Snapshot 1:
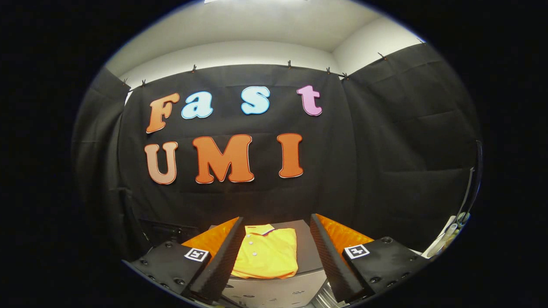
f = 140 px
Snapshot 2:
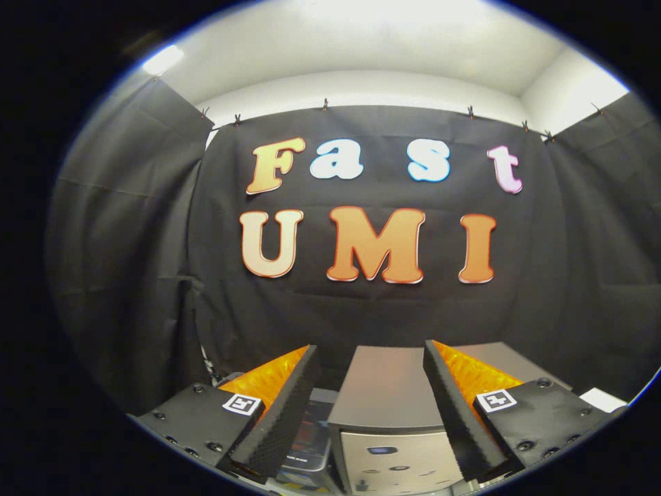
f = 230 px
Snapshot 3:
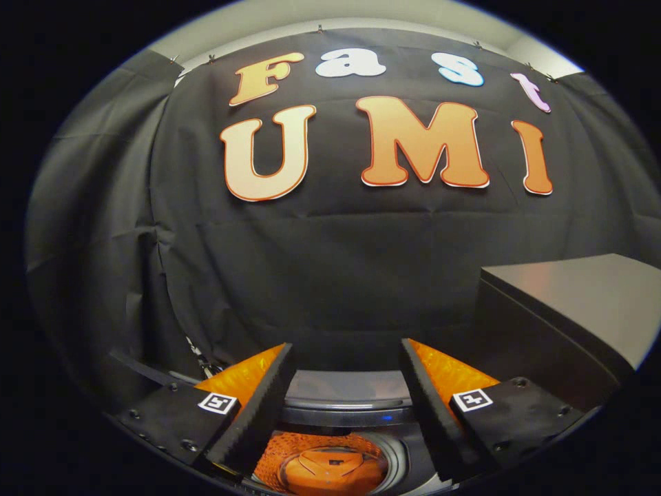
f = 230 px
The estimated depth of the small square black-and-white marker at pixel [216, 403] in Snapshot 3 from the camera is 2.3 inches.
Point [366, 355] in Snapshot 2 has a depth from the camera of 18.2 inches.
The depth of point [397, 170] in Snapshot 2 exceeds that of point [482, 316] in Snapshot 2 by 6.6 inches.
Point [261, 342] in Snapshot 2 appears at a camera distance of 39.4 inches.
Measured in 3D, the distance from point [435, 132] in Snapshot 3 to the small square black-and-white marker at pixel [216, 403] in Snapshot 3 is 28.4 inches.
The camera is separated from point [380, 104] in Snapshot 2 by 41.5 inches.
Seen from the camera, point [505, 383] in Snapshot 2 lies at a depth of 2.4 inches.
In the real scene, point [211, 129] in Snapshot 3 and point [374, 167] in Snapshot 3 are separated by 24.3 inches, point to point.
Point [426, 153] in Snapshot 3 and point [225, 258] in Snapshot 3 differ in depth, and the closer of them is point [426, 153] in Snapshot 3.
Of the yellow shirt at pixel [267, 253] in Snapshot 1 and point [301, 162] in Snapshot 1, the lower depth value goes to the yellow shirt at pixel [267, 253] in Snapshot 1.
